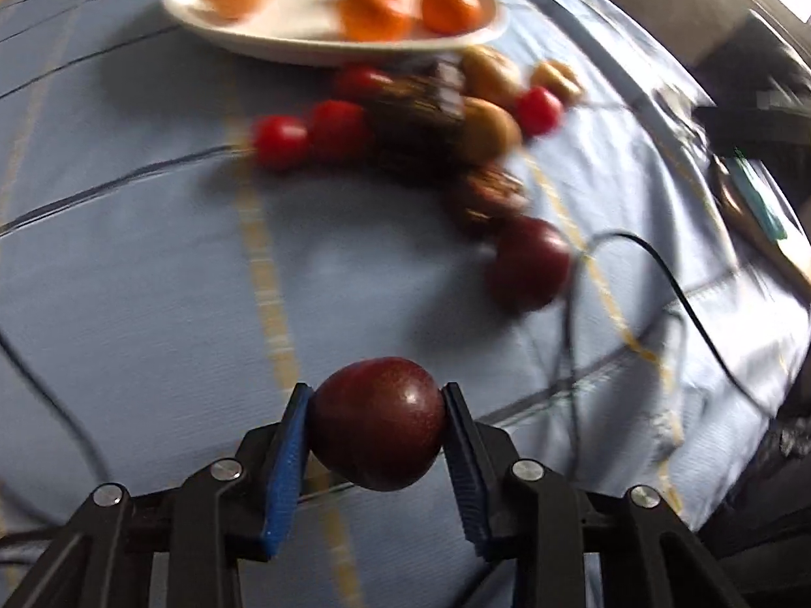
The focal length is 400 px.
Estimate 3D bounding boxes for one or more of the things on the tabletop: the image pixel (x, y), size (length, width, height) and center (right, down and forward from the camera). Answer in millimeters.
1. red tomato: [280, 143]; [23, 22, 22]; [-58, -73, 173] mm
2. red tomato: [339, 132]; [27, 26, 25]; [-32, -81, 180] mm

